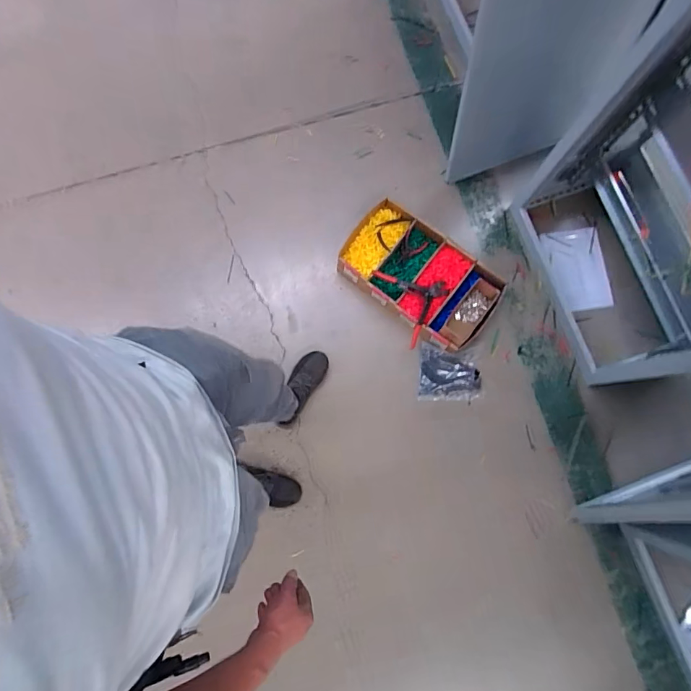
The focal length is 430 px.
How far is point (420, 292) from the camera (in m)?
1.350
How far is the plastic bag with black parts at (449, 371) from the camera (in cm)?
142.9
